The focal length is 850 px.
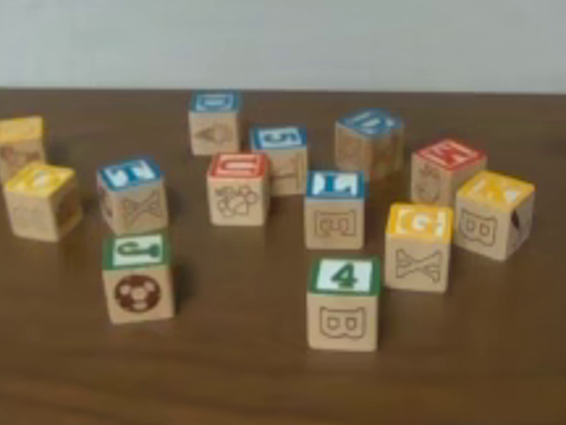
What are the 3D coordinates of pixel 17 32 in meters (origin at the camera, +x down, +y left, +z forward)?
(-0.134, 0.199, 0.630)

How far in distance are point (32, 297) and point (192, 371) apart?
0.101m

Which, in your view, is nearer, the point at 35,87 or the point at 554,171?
the point at 554,171

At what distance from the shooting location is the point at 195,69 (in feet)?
2.067

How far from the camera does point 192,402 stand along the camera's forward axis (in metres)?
0.350

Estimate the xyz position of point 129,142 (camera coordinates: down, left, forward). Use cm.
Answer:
(-4.6, 10.2, 56.1)

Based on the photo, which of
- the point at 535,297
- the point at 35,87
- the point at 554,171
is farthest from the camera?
the point at 35,87

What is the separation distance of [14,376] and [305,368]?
0.416 ft

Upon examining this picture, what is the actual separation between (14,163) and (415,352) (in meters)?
0.272

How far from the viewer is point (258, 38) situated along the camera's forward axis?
613 millimetres

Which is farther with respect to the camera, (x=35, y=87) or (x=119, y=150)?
(x=35, y=87)

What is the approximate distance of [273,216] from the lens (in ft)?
1.559

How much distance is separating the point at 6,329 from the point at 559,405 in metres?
0.247

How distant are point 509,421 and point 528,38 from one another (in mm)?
336

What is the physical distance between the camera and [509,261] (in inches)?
17.10

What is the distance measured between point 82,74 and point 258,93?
5.32 inches

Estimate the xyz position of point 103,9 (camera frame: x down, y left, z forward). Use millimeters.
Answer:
(-147, 131, 615)

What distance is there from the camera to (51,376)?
36.6cm

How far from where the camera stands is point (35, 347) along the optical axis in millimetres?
382

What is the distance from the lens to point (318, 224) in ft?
1.438

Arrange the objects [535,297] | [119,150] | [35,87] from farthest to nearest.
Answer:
[35,87] → [119,150] → [535,297]

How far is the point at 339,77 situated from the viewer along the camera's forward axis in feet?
2.040
